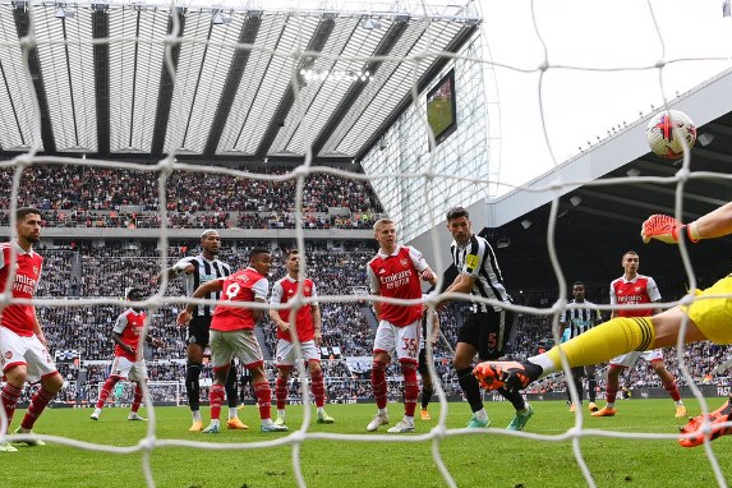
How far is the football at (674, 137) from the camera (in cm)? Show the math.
Endpoints: (646, 134), (696, 134)
Real span: about 23.6 cm
Apparent span = 696 - 646 = 50 px
Focal length: about 1010 px
Distance from the camera = focal length * real span / apparent span = 1010 * 23.6 / 50 = 476.7 cm
